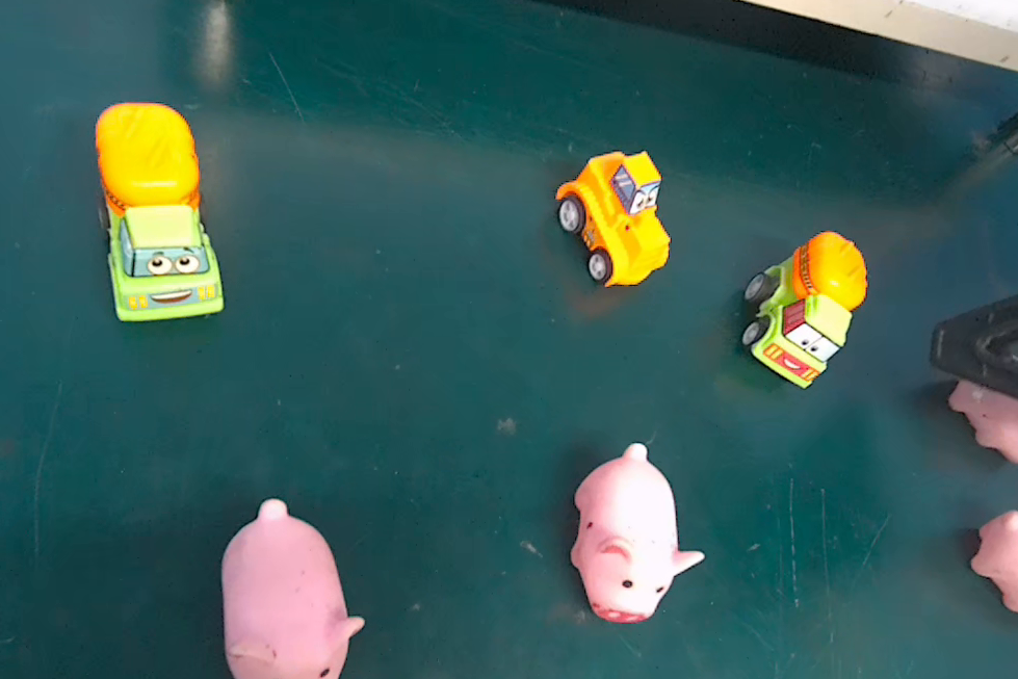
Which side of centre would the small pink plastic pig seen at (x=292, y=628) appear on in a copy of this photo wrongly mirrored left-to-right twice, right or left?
left

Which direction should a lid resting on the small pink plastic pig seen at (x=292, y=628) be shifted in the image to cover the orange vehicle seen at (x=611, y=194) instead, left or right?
right

